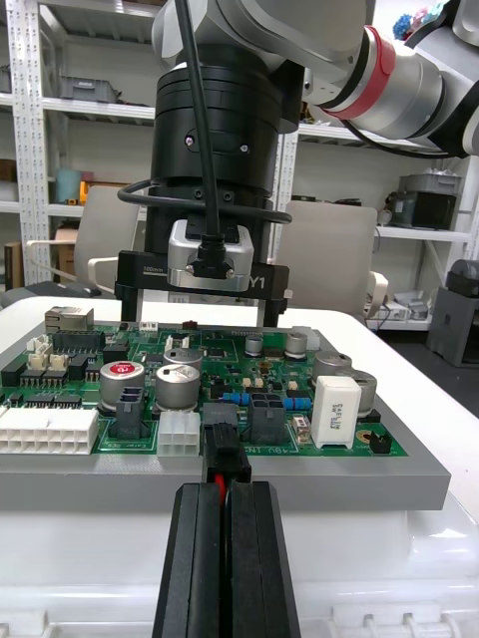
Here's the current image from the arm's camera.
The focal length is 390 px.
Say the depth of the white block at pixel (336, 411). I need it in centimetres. The depth is 14.3 cm.
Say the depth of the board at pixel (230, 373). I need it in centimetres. The depth is 20.6 cm.
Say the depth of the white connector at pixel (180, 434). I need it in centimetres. The depth is 13.5 cm.
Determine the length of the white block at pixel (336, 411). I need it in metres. Maybe 0.026 m.
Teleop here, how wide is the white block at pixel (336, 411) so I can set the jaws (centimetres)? 1.7 cm or so.
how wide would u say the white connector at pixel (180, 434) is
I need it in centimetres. 1.4 cm wide.
